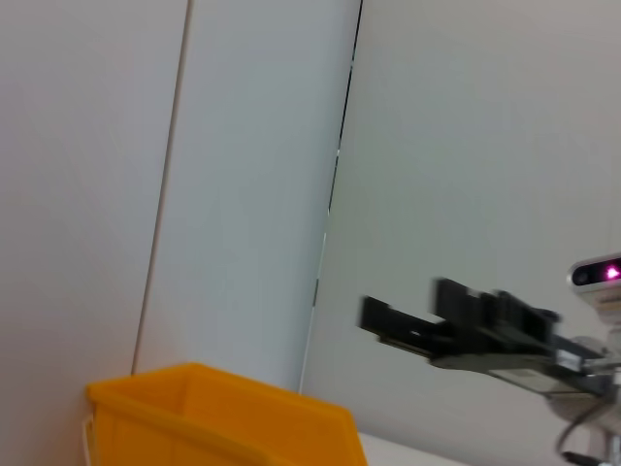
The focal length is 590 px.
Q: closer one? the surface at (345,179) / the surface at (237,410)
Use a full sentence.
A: When the surface at (345,179) and the surface at (237,410) are compared by distance to the camera, the closer is the surface at (237,410).
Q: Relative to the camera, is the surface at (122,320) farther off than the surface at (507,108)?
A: no
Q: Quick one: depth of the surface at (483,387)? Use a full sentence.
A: The depth at the surface at (483,387) is 81.1 centimetres.
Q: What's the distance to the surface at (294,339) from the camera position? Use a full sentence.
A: The surface at (294,339) sits 87.7 centimetres from the camera.
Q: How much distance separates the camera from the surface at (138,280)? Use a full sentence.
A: Measured from the camera, the surface at (138,280) is 53.2 centimetres away.
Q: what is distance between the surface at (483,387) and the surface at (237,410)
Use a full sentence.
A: The distance of the surface at (483,387) from the surface at (237,410) is about 38.8 centimetres.
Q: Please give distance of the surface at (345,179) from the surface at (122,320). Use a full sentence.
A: The Euclidean distance from the surface at (345,179) to the surface at (122,320) measures 46.4 centimetres.
